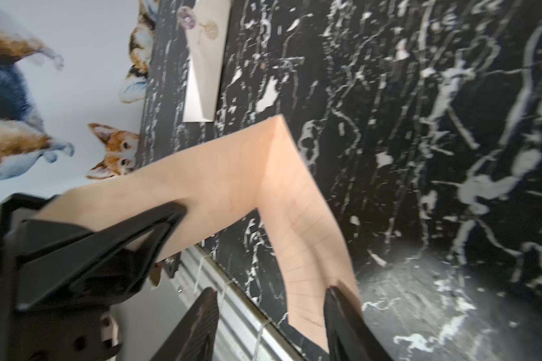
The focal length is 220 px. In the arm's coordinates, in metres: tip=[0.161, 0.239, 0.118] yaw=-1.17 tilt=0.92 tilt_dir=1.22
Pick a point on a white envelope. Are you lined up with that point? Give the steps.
White envelope: pixel (212, 8)
Spot straight below the gripper: (368, 253)
Error right in the image: about -0.190 m
Error up in the image: about 0.289 m
Image right, in the arm's axes = (cos(yaw), sin(yaw)) = (cos(-1.17), sin(-1.17)) = (0.390, -0.921)
Image up, in the arm's axes = (-sin(yaw), cos(yaw)) = (0.921, 0.390)
Move = error right * image right + error up * image up = -0.190 * (0.390, -0.921) + 0.289 * (0.921, 0.390) = (0.192, 0.288) m
New position = tip + move = (0.161, 0.239) + (0.192, 0.288) = (0.353, 0.527) m
Distance to move = sqrt(0.192^2 + 0.288^2) = 0.346 m
Lined up (within 0.02 m)? 0.346 >= 0.02, so no
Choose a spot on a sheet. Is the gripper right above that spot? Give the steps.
Sheet: pixel (244, 172)
Spot straight below the gripper: (368, 253)
Error right in the image: about -0.037 m
Error up in the image: about 0.055 m
Image right, in the arm's axes = (cos(yaw), sin(yaw)) = (cos(-1.17), sin(-1.17)) = (0.390, -0.921)
Image up, in the arm's axes = (-sin(yaw), cos(yaw)) = (0.921, 0.390)
Move = error right * image right + error up * image up = -0.037 * (0.390, -0.921) + 0.055 * (0.921, 0.390) = (0.036, 0.056) m
New position = tip + move = (0.161, 0.239) + (0.036, 0.056) = (0.197, 0.295) m
Distance to move = sqrt(0.036^2 + 0.056^2) = 0.067 m
Lined up (within 0.02 m)? 0.067 >= 0.02, so no
